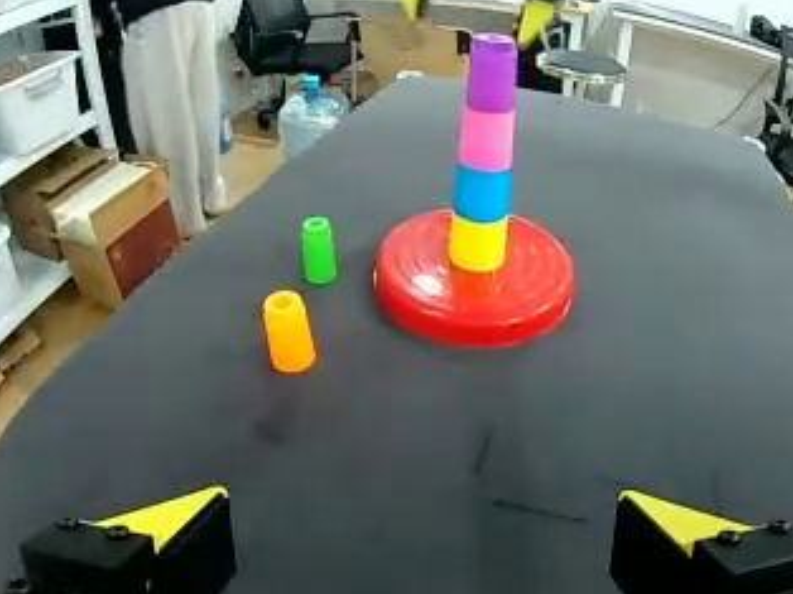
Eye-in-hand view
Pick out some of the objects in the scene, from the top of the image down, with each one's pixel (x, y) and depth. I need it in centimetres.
- cardboard box: [31, 198], 131.6 cm
- cardboard box: [114, 231], 134.1 cm
- red round base: [415, 281], 42.9 cm
- orange plastic cup: [291, 347], 36.8 cm

